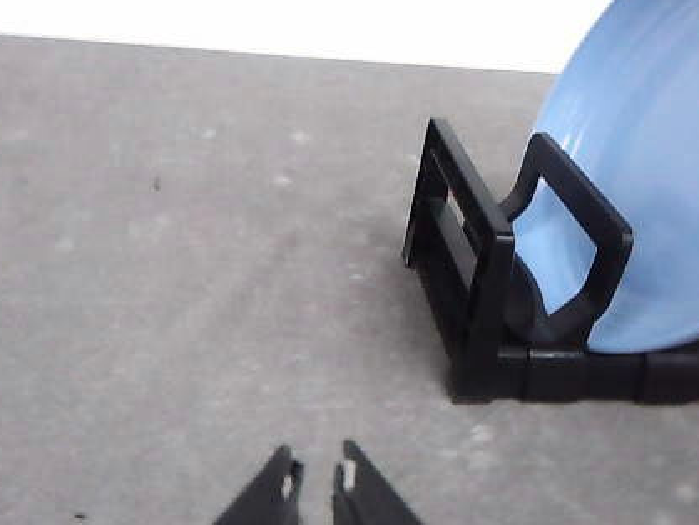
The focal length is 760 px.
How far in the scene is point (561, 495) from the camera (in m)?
0.280

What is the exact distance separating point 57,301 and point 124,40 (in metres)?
0.419

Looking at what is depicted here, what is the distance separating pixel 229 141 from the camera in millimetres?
528

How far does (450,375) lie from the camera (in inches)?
12.88

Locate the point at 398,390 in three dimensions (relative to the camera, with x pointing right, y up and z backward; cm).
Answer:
(2.1, -5.4, -32.0)

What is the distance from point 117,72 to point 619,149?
0.411 meters

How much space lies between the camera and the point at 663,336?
0.949 ft

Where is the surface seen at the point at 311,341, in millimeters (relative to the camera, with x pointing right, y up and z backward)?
(-17, -36, -341)

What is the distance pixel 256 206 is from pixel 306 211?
30mm

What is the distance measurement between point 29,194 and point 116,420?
19.8 cm

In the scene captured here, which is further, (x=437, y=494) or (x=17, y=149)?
(x=17, y=149)

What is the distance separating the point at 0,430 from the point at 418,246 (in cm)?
22.1

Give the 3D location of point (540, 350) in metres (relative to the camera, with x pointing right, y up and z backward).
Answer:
(0.079, -0.036, -0.317)

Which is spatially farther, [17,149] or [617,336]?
[17,149]

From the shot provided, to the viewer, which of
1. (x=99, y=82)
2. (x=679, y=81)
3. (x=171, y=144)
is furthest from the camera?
(x=99, y=82)

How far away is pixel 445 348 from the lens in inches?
13.74

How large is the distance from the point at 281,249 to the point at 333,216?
5.3cm

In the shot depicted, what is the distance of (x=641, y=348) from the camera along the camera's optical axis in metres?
0.294

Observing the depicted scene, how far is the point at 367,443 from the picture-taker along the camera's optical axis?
0.290 metres

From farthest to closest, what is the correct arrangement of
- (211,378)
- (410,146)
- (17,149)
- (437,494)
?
(410,146), (17,149), (211,378), (437,494)

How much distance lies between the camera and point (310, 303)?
0.368m

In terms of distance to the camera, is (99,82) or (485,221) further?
(99,82)

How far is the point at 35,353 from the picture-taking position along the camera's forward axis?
312 millimetres
